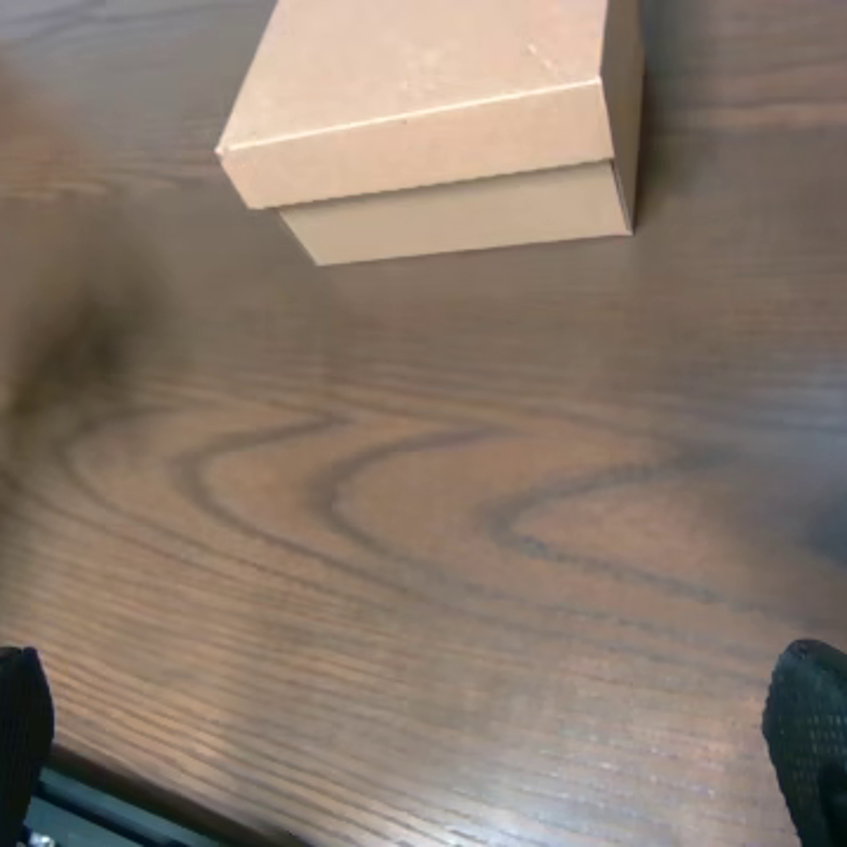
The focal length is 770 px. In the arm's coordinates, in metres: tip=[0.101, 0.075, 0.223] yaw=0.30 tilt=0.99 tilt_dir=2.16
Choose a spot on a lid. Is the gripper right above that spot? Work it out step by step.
Lid: at (424, 92)
Where the gripper would land: (653, 792)
Gap right in the image ~ -0.043 m
Gap up in the image ~ 0.282 m
Image right, in the arm's axes = (cos(yaw), sin(yaw)) = (cos(0.30), sin(0.30)) = (0.955, 0.296)
Image up, in the arm's axes = (-sin(yaw), cos(yaw)) = (-0.296, 0.955)
Move = gap right * image right + gap up * image up = -0.043 * (0.955, 0.296) + 0.282 * (-0.296, 0.955) = (-0.125, 0.257) m
Goal = tip + move = (0.101, 0.075) + (-0.125, 0.257) = (-0.024, 0.332) m
Distance to move = sqrt((-0.125)**2 + 0.257**2) = 0.286 m
Lined up (within 0.02 m)? 0.286 >= 0.02, so no
